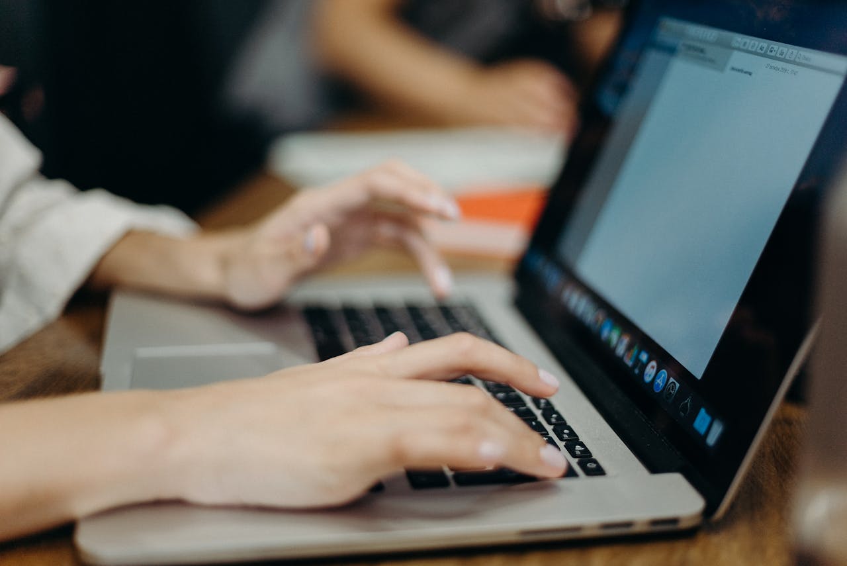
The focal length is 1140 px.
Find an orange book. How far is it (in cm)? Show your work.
Pixel: (491, 220)
Edges: (433, 241), (545, 200)
Apparent size = sqrt((545 - 433)^2 + (241 - 200)^2) = 119 px
Actual size: about 7.9 cm
Distance from the camera = focal length * actual size / apparent size = 1140 * 7.9 / 119 = 75.7 cm
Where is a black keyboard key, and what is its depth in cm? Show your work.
Pixel: (490, 477)
Edges: (453, 478), (535, 478)
Apparent size = 535 - 453 = 82 px
Actual size: about 3.0 cm
Distance from the camera = focal length * actual size / apparent size = 1140 * 3.0 / 82 = 41.7 cm
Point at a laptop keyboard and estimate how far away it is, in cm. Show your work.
Pixel: (431, 329)
Edges: (307, 306), (604, 474)
Apparent size = sqrt((604 - 307)^2 + (474 - 306)^2) = 341 px
Actual size: about 16.6 cm
Distance from the camera = focal length * actual size / apparent size = 1140 * 16.6 / 341 = 55.5 cm
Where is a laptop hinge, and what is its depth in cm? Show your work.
Pixel: (613, 402)
Edges: (515, 298), (713, 510)
Apparent size = sqrt((713 - 515)^2 + (510 - 298)^2) = 290 px
Actual size: about 12.0 cm
Distance from the camera = focal length * actual size / apparent size = 1140 * 12.0 / 290 = 47.2 cm
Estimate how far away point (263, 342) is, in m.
0.55
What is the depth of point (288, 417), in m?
0.40
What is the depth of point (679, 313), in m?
0.46
